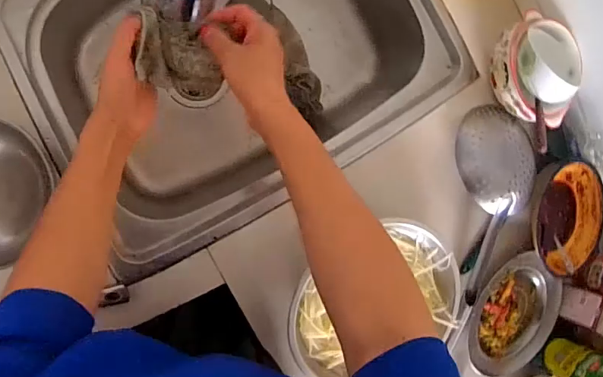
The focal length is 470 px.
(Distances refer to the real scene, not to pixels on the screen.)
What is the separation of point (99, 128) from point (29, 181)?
0.132 metres

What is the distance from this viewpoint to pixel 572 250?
68.6 centimetres

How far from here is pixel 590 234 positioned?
2.254 ft

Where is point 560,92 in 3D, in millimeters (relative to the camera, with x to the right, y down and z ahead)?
(365, -109, 564)

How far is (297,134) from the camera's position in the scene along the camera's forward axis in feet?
1.255

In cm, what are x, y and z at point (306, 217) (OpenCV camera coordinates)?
(0.4, 2.3, 37.9)

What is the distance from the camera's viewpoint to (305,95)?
747mm

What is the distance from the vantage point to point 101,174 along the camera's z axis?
0.383 m

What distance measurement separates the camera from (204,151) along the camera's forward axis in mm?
756

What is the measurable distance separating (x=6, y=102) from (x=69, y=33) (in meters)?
0.230

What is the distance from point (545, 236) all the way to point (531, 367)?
0.776 feet

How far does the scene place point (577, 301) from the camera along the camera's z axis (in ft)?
2.275

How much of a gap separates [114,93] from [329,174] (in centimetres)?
20.6

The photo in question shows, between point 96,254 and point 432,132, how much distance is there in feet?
1.526

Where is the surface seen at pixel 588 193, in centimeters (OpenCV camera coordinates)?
(49.2, 3.1, 68.4)

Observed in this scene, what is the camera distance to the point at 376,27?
712 millimetres

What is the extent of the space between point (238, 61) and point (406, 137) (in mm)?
318

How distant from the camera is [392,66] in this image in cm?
72.7
